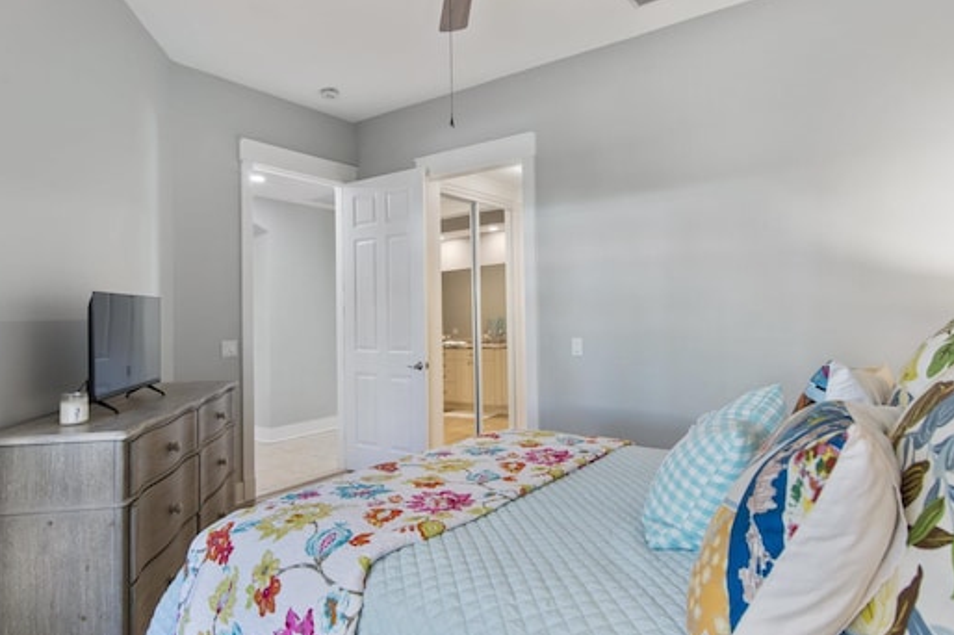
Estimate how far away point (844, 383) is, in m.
1.425
